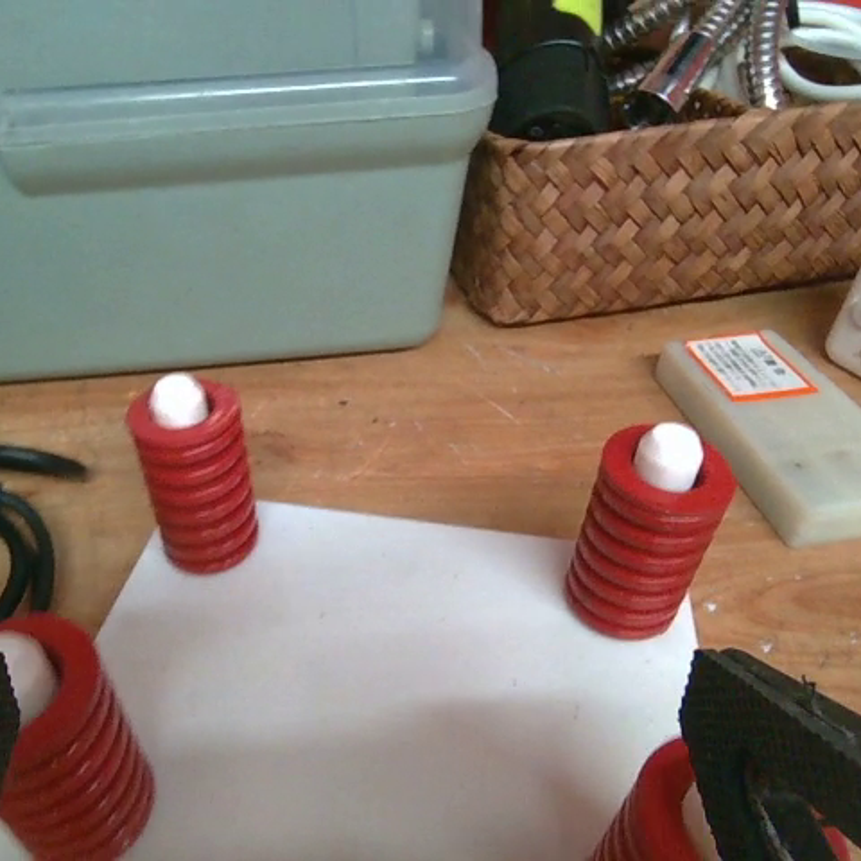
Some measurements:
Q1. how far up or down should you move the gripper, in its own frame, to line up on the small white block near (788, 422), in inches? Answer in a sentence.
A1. Move 1.1 in down.

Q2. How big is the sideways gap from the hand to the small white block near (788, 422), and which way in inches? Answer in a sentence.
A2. I'd say 6.1 in right.

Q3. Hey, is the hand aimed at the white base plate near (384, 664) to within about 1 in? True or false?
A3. False

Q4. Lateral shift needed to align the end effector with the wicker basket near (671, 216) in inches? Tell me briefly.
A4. Probably 5.4 in right.

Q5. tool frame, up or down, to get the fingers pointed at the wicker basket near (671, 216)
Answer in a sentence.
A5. For pointing at the wicker basket near (671, 216), the required vertical shift in gripper coordinates is up.

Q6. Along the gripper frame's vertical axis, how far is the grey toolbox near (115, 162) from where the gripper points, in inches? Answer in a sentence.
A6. The TCP, moving up or down in gripper coordinates to center on the grey toolbox near (115, 162), needs to go 2.2 in up.

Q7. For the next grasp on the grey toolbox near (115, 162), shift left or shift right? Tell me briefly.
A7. Looks like left.

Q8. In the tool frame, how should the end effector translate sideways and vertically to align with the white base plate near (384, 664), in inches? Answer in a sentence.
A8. It's 0.4 in right and 2.4 in down in the gripper's frame.

